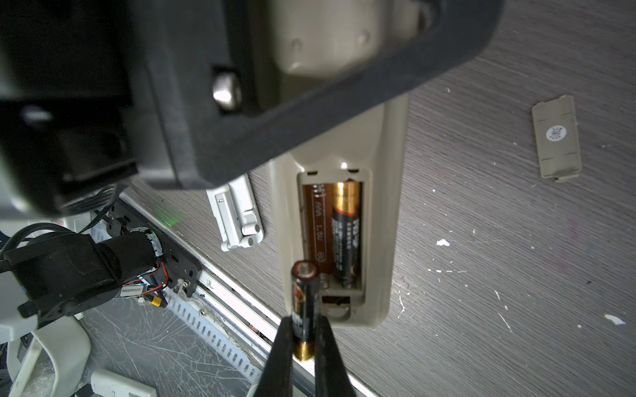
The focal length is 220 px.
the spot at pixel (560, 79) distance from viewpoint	17 centimetres
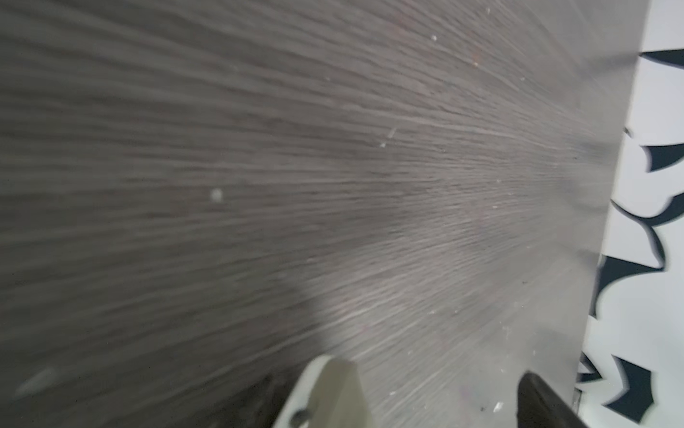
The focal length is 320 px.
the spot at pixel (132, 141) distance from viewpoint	7 centimetres
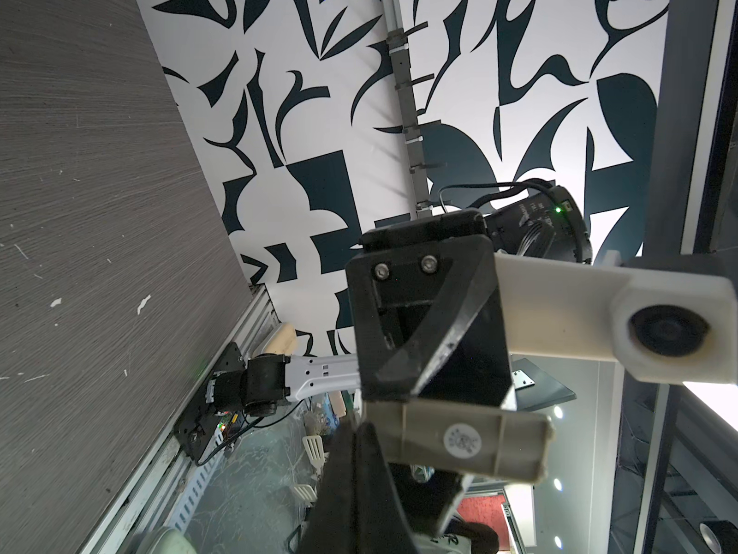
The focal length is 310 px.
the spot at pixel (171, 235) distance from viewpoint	50 centimetres
